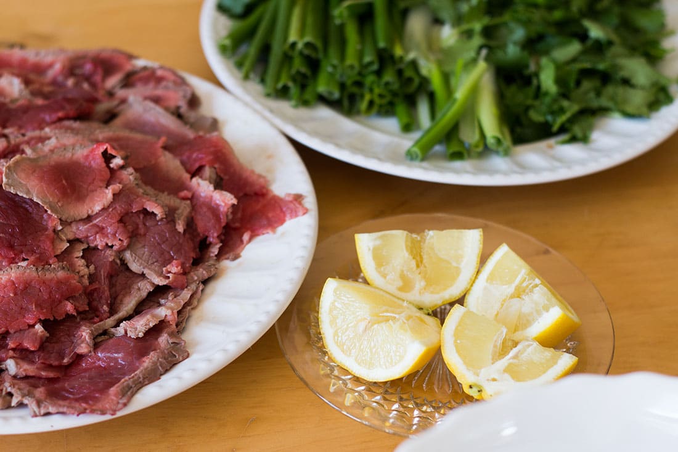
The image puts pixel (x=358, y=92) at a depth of 65.8 centimetres.
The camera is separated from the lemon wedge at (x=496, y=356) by 45.5 centimetres.
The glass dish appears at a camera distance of 47.3 centimetres.
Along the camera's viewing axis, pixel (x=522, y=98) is 65.6 centimetres out.
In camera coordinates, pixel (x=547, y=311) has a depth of 47.4 centimetres.
